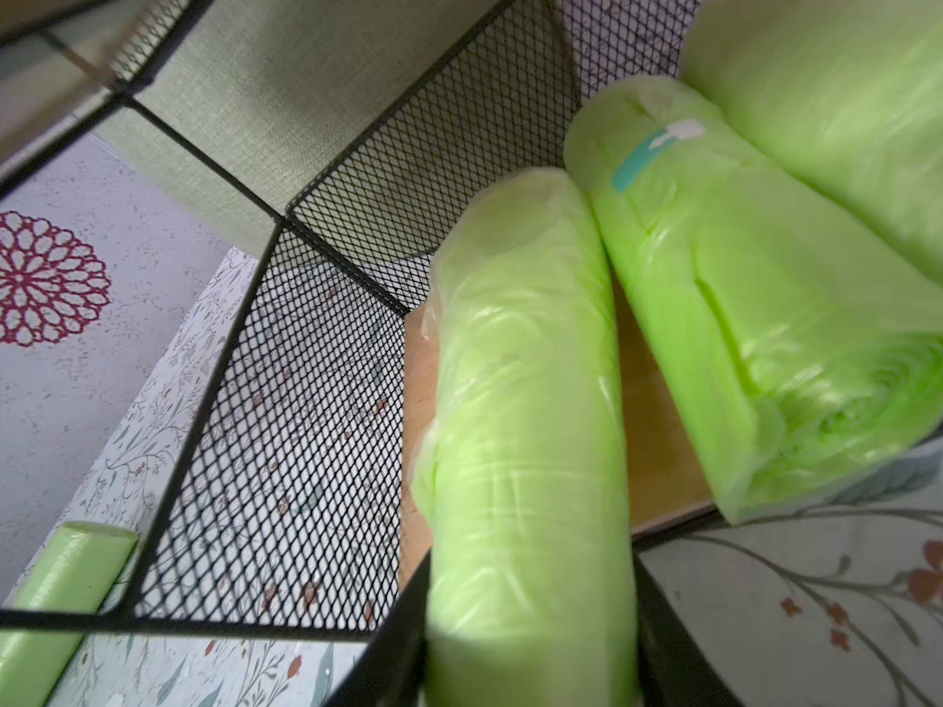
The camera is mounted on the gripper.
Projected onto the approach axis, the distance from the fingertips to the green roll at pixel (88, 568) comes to 13.8 centimeters.
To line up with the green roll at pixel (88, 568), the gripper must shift left.
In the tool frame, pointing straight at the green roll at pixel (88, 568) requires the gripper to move down.
